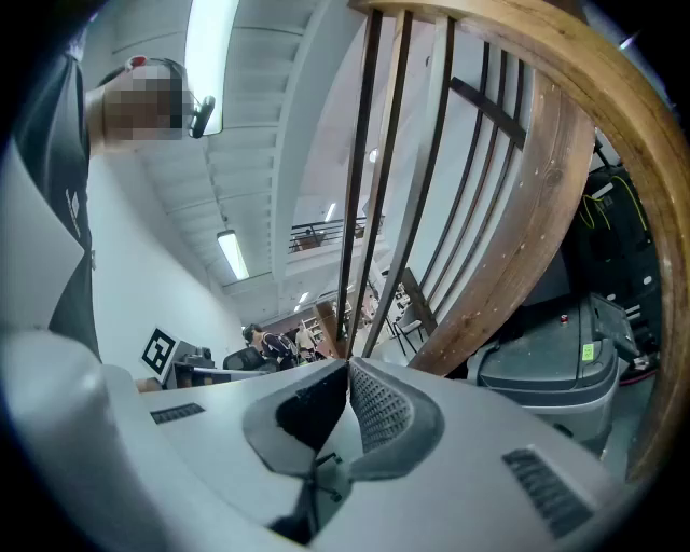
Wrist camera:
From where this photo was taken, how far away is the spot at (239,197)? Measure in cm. 154
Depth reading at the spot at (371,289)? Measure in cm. 468
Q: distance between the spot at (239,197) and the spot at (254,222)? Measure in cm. 52
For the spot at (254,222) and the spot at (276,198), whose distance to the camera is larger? spot at (254,222)
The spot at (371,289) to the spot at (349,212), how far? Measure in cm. 393
